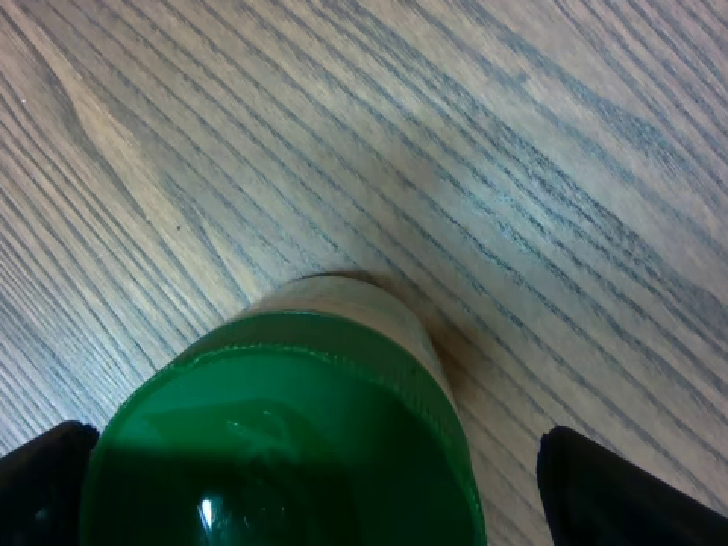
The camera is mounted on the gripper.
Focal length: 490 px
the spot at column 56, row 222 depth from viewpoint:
15.9 cm
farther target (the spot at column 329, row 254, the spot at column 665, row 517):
The spot at column 329, row 254
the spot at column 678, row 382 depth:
15.5 cm
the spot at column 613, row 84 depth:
14.7 cm
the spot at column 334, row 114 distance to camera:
15.1 cm
